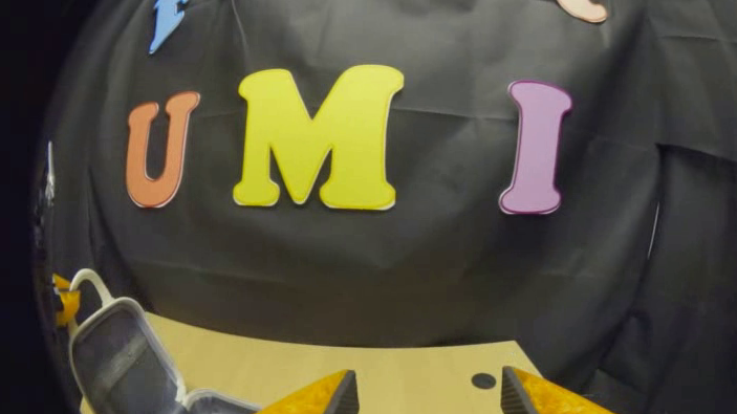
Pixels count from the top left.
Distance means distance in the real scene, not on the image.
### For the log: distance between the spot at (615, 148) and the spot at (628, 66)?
Best guess: 30.0 cm.

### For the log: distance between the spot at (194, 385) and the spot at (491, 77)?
Best guess: 94.7 cm.

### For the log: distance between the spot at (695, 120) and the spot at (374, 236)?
Best guess: 94.8 cm.

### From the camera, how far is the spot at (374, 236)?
The camera is 70.4 cm from the spot at (374, 236).

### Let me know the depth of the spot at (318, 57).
I'd estimate 67.1 cm.

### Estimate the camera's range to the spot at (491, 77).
Maybe 65.6 cm.

